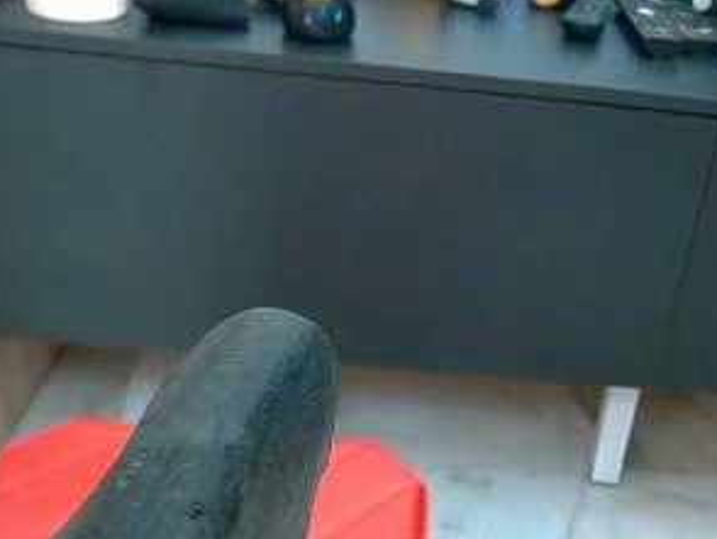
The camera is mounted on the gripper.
* **camera range to the spot at x=269, y=213:** 995mm.
* **Distance (the spot at x=37, y=247, the spot at x=206, y=152):** 205mm.
* **estimated depth of the spot at x=37, y=247:** 1041mm.
* **the spot at x=352, y=110 camera depth:** 936mm.
* **straight-line distance the spot at x=508, y=128 to the spot at x=269, y=213:** 246mm.
* **camera-to-spot at x=508, y=128 distance:** 925mm.
* **depth reading for the spot at x=15, y=210:** 1022mm.
* **camera-to-spot at x=206, y=152 distance:** 972mm.
